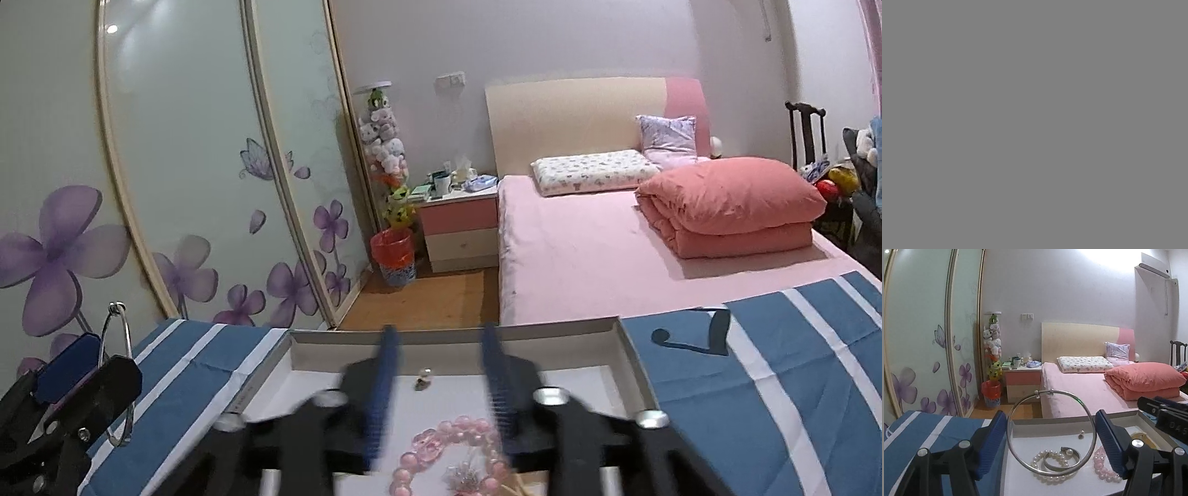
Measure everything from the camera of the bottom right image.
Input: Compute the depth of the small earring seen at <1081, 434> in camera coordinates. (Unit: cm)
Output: around 31.5cm
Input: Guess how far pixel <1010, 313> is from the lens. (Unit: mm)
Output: around 2081mm
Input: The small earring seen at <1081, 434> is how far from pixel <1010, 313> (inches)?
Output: around 81.3in
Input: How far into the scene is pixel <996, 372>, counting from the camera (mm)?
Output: around 2043mm
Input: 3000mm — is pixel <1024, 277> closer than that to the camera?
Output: yes
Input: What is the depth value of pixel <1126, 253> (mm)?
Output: around 1789mm
